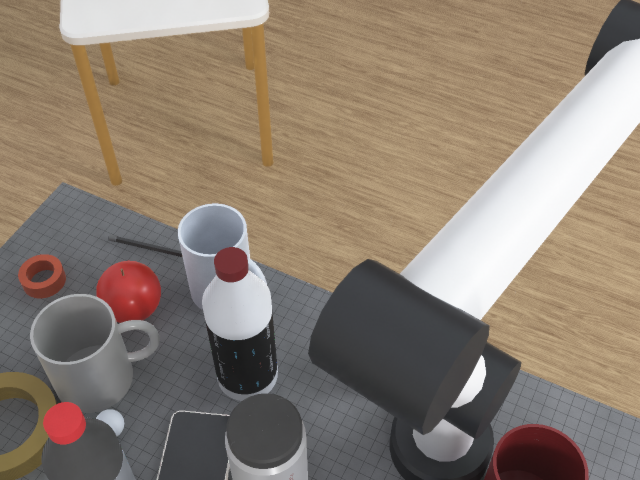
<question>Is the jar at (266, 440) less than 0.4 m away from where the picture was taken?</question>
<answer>No</answer>
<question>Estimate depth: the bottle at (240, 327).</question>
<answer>Approx. 0.776 m</answer>
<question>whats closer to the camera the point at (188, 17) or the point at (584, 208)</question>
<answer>The point at (188, 17)</answer>
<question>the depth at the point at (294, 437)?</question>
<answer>Approx. 0.695 m</answer>
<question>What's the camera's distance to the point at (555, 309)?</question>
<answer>Approx. 1.854 m</answer>
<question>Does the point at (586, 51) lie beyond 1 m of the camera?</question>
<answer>Yes</answer>
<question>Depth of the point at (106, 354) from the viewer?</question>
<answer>Approx. 0.822 m</answer>
